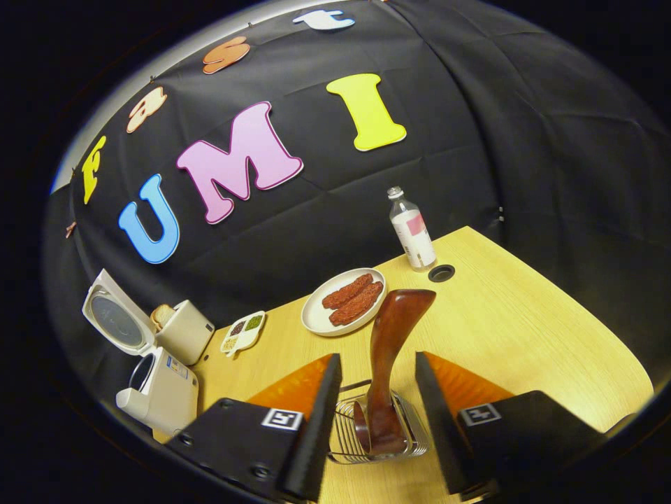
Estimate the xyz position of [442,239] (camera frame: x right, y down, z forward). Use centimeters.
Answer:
(25.2, -3.6, 48.7)

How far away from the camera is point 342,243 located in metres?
0.66

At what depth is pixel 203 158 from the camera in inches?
21.65

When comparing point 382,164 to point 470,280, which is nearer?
point 470,280

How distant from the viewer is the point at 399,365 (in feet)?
0.85

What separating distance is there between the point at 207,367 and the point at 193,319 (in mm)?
206

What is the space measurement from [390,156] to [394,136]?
2.87 inches

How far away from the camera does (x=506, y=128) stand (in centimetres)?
40.0

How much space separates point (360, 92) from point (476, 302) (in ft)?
2.19

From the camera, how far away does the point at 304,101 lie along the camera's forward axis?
1.652ft

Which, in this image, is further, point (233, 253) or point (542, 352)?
point (233, 253)

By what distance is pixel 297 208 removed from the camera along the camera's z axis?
0.62m

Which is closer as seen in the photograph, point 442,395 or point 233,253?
point 442,395

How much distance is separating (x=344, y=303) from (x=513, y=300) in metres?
0.32

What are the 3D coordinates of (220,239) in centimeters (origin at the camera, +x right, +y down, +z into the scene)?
(-37.2, -4.8, 65.0)

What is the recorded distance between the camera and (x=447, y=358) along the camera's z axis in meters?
0.23

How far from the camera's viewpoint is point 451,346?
238mm
